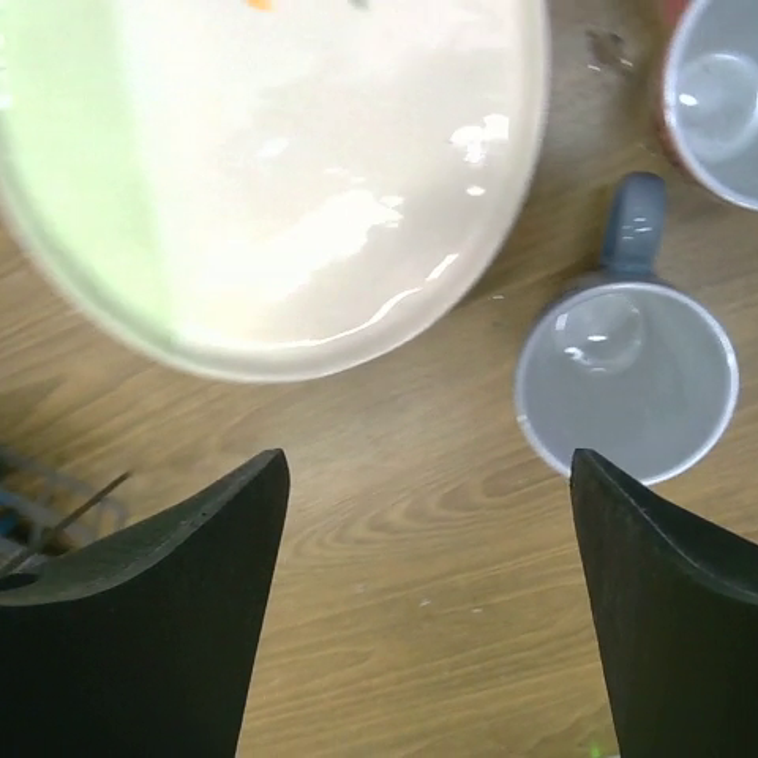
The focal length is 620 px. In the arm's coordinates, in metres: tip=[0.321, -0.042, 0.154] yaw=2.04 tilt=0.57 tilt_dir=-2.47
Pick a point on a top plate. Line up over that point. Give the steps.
Top plate: pixel (264, 193)
Spot straight below the gripper: (477, 329)
Offset right in the picture ≈ -0.073 m
Offset up in the picture ≈ 0.062 m
Picture right, in the arm's axes = (cos(yaw), sin(yaw)) = (cos(2.04), sin(2.04)) = (-0.452, 0.892)
Picture up, in the arm's axes = (-sin(yaw), cos(yaw)) = (-0.892, -0.452)
Move = offset right × picture right + offset up × picture up = -0.073 × (-0.452, 0.892) + 0.062 × (-0.892, -0.452) = (-0.022, -0.093) m
Goal = tip + move = (0.321, -0.042) + (-0.022, -0.093) = (0.299, -0.135) m
Length of the move = √((-0.022)² + (-0.093)²) = 0.096 m
Lined up before the move (within 0.02 m)? 0.096 ≥ 0.02, so no
